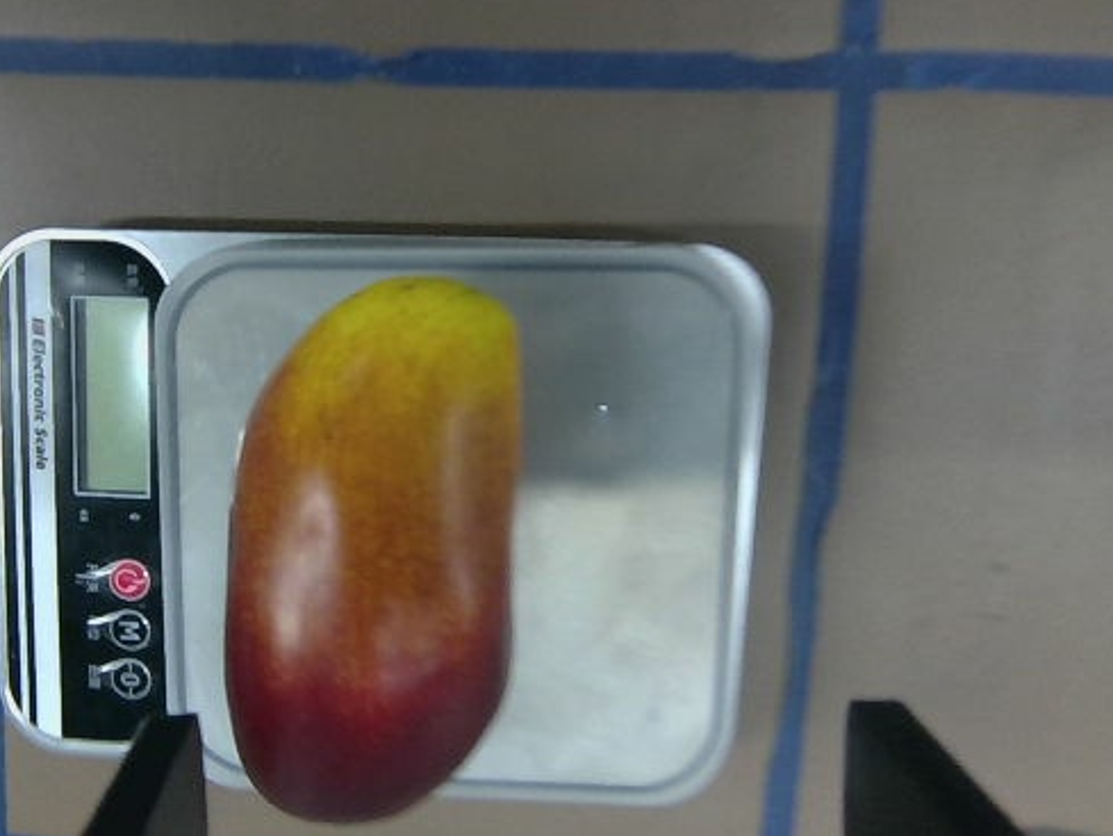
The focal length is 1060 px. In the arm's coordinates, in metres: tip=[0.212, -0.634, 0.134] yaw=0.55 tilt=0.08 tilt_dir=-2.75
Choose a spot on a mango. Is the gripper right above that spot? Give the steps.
Mango: pixel (369, 643)
Where the gripper would land: (519, 592)
Offset right in the image ≈ -0.029 m
Offset up in the image ≈ -0.003 m
Image right, in the arm's axes = (cos(yaw), sin(yaw)) = (cos(0.55), sin(0.55)) = (0.853, 0.523)
Image up, in the arm's axes = (-sin(yaw), cos(yaw)) = (-0.523, 0.853)
Move = offset right × image right + offset up × image up = -0.029 × (0.853, 0.523) + (-0.003) × (-0.523, 0.853) = (-0.023, -0.018) m
New position = tip + move = (0.212, -0.634) + (-0.023, -0.018) = (0.189, -0.652) m
Length of the move = √((-0.023)² + (-0.018)²) = 0.029 m
Lined up (within 0.02 m)? 0.029 ≥ 0.02, so no
